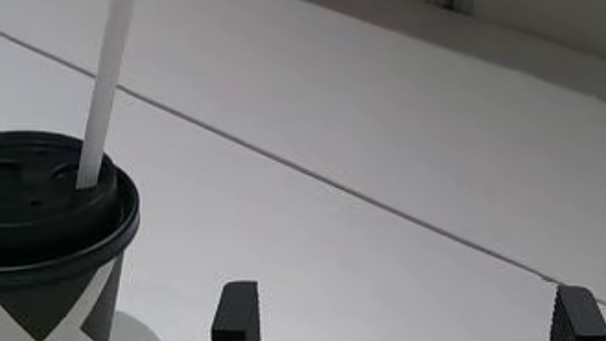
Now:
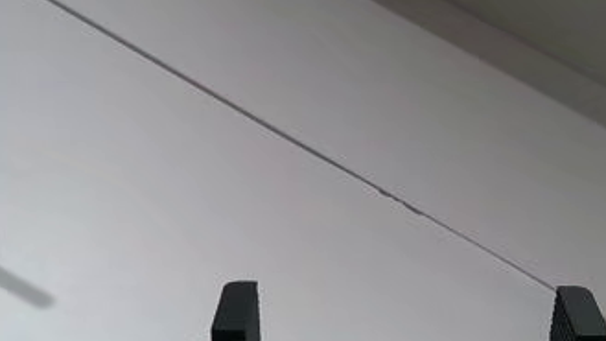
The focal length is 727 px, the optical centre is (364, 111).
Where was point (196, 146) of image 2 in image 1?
[354, 254]
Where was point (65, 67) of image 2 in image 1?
[230, 192]
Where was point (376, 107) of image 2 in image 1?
[536, 188]
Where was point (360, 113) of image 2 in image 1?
[519, 197]
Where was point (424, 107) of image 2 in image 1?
[589, 181]
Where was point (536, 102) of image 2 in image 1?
out of view
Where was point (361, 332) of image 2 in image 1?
out of view
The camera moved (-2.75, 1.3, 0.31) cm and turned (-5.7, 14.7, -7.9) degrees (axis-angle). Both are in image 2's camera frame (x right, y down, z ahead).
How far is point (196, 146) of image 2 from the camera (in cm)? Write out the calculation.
In image 1: (354, 254)
Lens distortion: small
With the camera's turn undone = (354, 254) rotated by (5.7, -14.7, 7.9) degrees = (149, 168)
Disparity in x = 149 - 196 = -47 px
Pixels from centre = 149 - 364 = -215 px
Depth = (focal length * move right - pixels from centre * move ahead) / disparity = (727 * (-2.75) - (-215) * 0.31) / (-47) = (-1999.25 - (-66.65)) / (-47) = -1932.6 / (-47) = 41.1 cm
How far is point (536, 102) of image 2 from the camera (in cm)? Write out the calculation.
In image 1: out of view, so can't triangulate
Estimated depth ~ 70.0 cm
